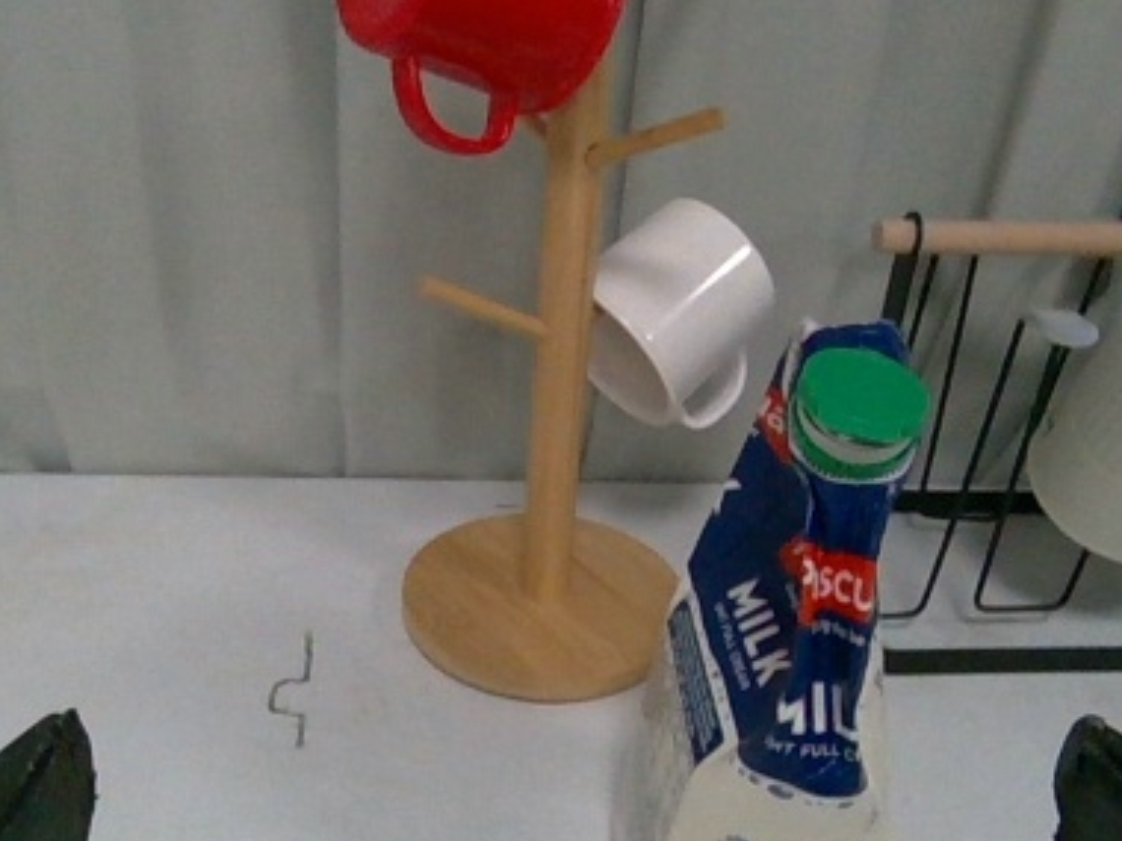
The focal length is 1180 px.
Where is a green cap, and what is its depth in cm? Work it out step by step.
Position in the image: (854, 417)
Edge pixels: (792, 414), (925, 414)
Size in pixels = 925 - 792 = 133 px
Actual size ≈ 2.9 cm
Depth = focal length × actual size / size in pixels = 1180 × 2.9 / 133 = 25.7 cm
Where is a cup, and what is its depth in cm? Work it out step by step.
Position in the image: (686, 290)
Edge pixels: (640, 417), (710, 207)
Size in pixels = √((710 - 640)² + (417 - 207)²) = 221 px
Actual size ≈ 8.8 cm
Depth = focal length × actual size / size in pixels = 1180 × 8.8 / 221 = 47.0 cm
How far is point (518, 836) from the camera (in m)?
0.42
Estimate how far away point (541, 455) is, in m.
0.48
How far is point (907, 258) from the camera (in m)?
0.46
